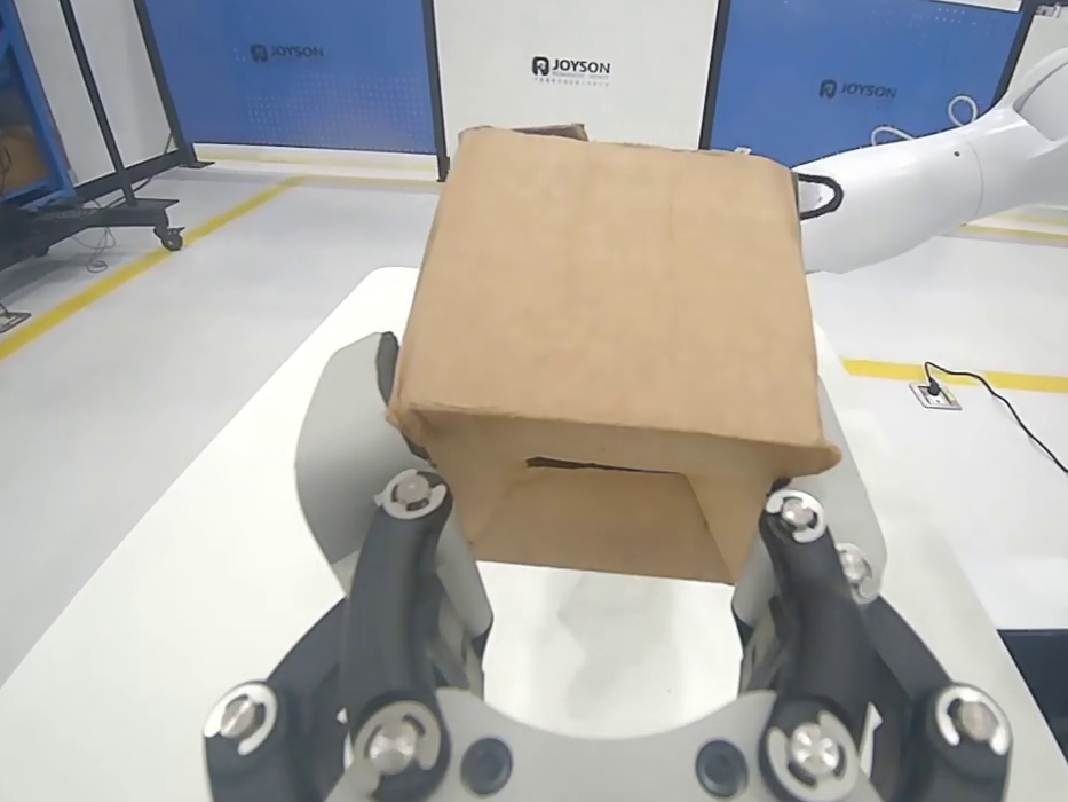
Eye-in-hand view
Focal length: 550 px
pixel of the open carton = column 608, row 337
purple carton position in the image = not in frame
